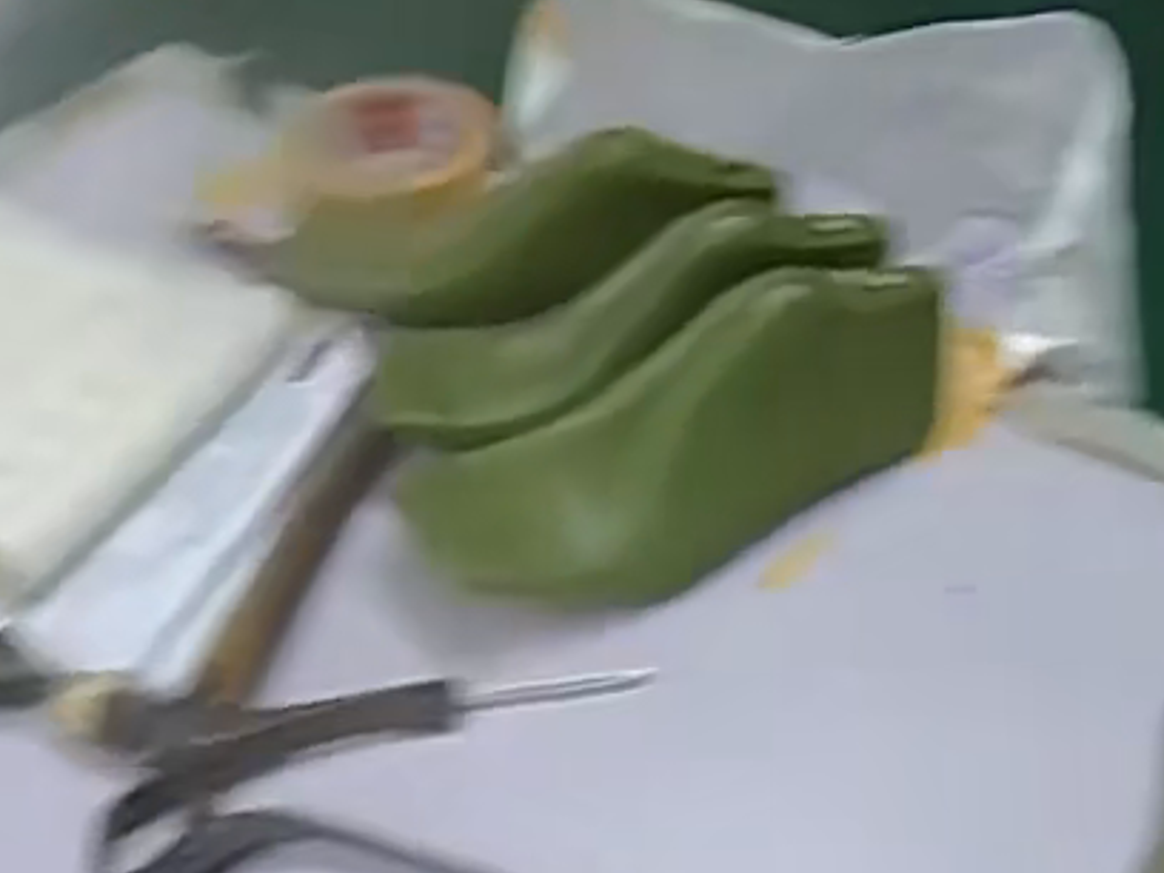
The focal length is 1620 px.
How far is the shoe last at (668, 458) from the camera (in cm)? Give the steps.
Endpoints: (423, 554), (940, 282)
Real size: about 23.1 cm
Size in pixels = sqrt((940 - 423)^2 + (554 - 282)^2) = 584 px
Distance = focal length * real size / size in pixels = 1620 * 23.1 / 584 = 64.1 cm
